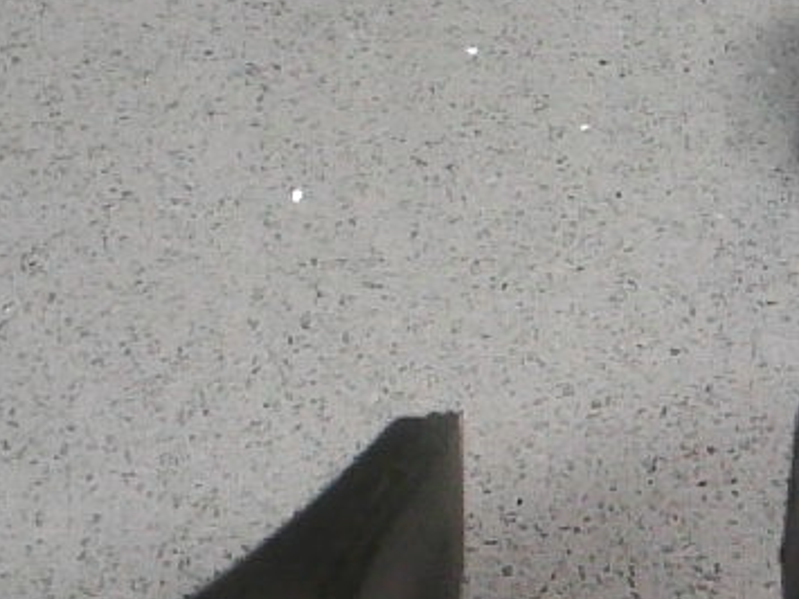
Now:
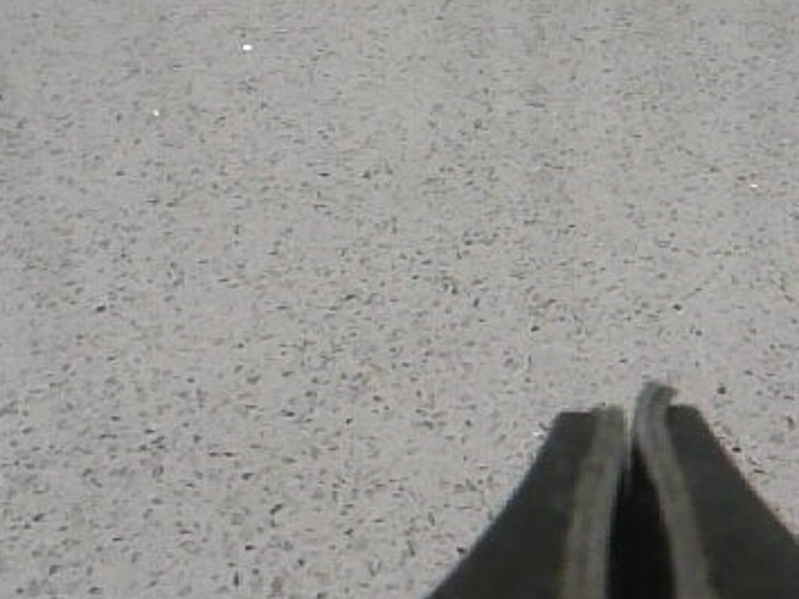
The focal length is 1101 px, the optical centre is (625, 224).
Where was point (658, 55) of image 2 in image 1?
[511, 188]
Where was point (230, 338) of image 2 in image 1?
out of view
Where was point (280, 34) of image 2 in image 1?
[65, 156]
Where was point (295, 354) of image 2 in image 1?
out of view
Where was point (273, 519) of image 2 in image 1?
out of view
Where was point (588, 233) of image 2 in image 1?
hidden
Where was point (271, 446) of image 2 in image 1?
out of view
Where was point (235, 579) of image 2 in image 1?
out of view
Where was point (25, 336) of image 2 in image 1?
out of view
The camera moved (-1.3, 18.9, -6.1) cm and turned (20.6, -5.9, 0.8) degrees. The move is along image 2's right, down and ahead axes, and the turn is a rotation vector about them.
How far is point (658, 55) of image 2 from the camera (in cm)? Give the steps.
Same point in image 1: (511, 188)
Lens distortion: small
Without the rotation = (511, 188) rotated by (-20.6, 5.9, -0.8) degrees = (625, 598)
Parallax in y = 598 - 55 = 543 px
Pixels from centre = 598 - 224 = 374 px
Depth = (focal length * move down - pixels from centre * move ahead) / parallax = (1101 * 18.9 - 374 * (-6.1)) / 543 = (20808.9 - (-2281.4)) / 543 = 23090.3 / 543 = 42.5 cm
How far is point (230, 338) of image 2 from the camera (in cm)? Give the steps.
Same point in image 1: out of view, so can't triangulate
Depth by eye ≈ 30.3 cm
